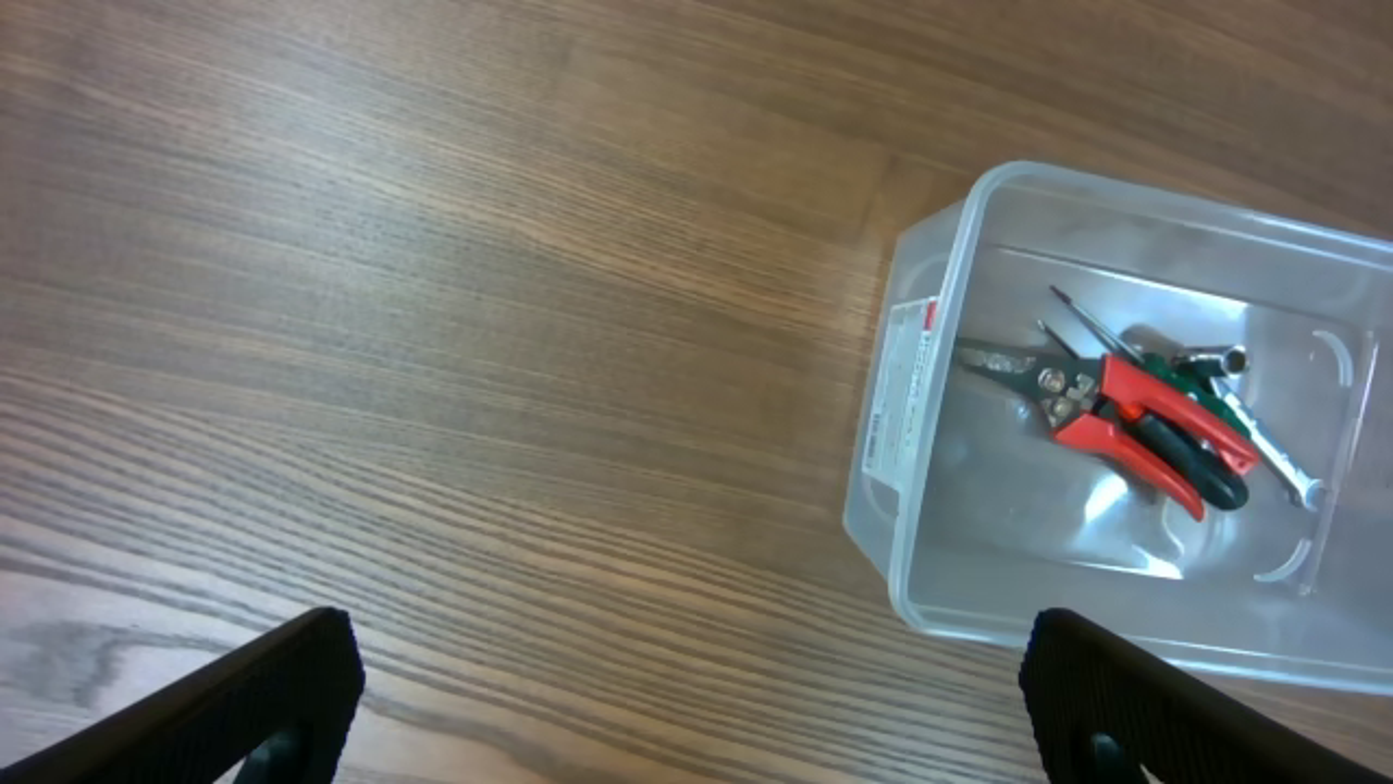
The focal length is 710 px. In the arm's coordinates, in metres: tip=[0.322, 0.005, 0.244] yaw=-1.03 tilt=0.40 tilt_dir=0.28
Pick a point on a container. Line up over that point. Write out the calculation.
Container: pixel (915, 382)
Going straight down, the gripper lands at: (641, 426)
Gap right in the picture ≈ 0.106 m
Gap up in the picture ≈ 0.027 m
Picture right, in the arm's axes = (cos(yaw), sin(yaw)) = (cos(-1.03), sin(-1.03)) = (0.515, -0.857)
Picture up, in the arm's axes = (-sin(yaw), cos(yaw)) = (0.857, 0.515)
Move = gap right * picture right + gap up * picture up = 0.106 * (0.515, -0.857) + 0.027 * (0.857, 0.515) = (0.078, -0.077) m
Goal = tip + move = (0.322, 0.005) + (0.078, -0.077) = (0.400, -0.072) m
Distance to move = sqrt(0.078^2 + (-0.077)^2) = 0.110 m
Lined up already (within 0.02 m)? 0.110 >= 0.02, so no
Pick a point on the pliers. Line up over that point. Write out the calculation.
Pliers: pixel (1132, 419)
Going straight down, the gripper lands at: (641, 426)
Gap right in the picture ≈ 0.248 m
Gap up in the picture ≈ 0.006 m
Picture right, in the arm's axes = (cos(yaw), sin(yaw)) = (cos(-1.03), sin(-1.03)) = (0.515, -0.857)
Picture up, in the arm's axes = (-sin(yaw), cos(yaw)) = (0.857, 0.515)
Move = gap right * picture right + gap up * picture up = 0.248 * (0.515, -0.857) + 0.006 * (0.857, 0.515) = (0.133, -0.209) m
Goal = tip + move = (0.322, 0.005) + (0.133, -0.209) = (0.455, -0.204) m
Distance to move = sqrt(0.133^2 + (-0.209)^2) = 0.248 m
Lined up already (within 0.02 m)? 0.248 >= 0.02, so no
